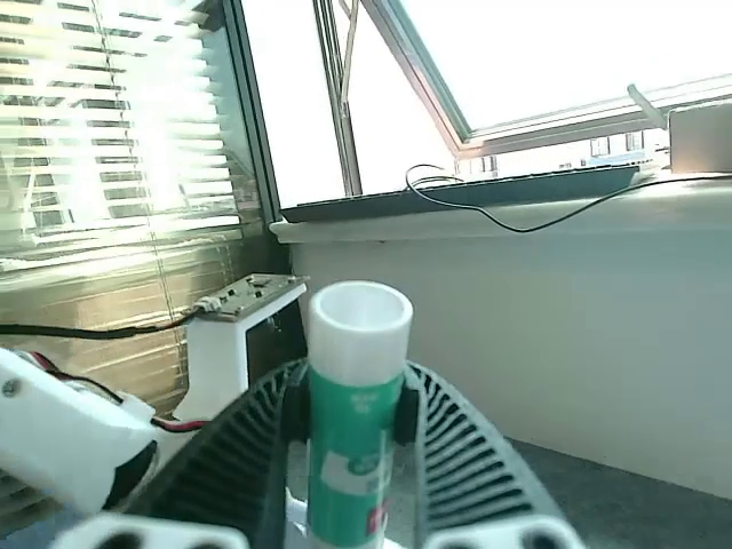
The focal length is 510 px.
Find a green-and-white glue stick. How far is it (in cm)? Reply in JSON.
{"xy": [347, 355], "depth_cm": 10.5}
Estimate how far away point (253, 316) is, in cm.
19.0
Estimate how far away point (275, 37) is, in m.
0.786
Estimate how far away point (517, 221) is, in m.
0.461
